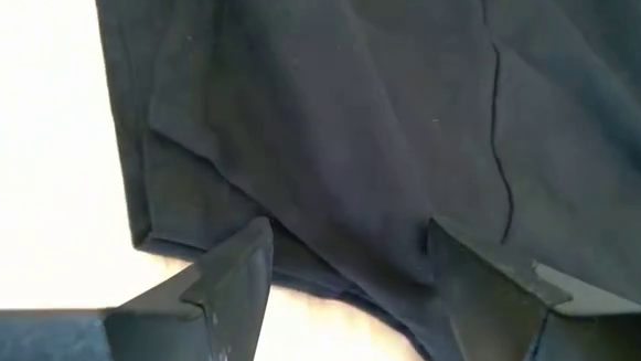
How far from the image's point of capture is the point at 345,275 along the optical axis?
0.12m

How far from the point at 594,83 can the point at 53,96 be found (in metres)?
0.22

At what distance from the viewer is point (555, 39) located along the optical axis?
0.555 feet

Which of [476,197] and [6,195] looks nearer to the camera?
[6,195]

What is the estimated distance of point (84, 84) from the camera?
111 millimetres

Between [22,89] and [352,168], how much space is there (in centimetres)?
10.3

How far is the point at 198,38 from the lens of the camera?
4.78 inches

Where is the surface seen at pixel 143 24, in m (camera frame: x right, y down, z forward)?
(-0.060, -0.052, 0.119)

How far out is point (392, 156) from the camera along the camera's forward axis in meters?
0.12

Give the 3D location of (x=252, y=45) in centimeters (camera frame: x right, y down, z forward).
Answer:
(-2.3, -4.5, 11.9)

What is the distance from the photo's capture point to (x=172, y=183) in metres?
0.11

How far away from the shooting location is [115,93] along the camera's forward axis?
0.11 metres

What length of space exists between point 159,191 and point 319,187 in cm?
5.0

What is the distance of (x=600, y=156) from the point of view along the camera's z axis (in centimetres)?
16.8

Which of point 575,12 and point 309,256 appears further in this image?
point 575,12

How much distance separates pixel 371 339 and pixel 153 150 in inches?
3.82

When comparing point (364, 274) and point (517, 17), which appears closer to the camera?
point (364, 274)
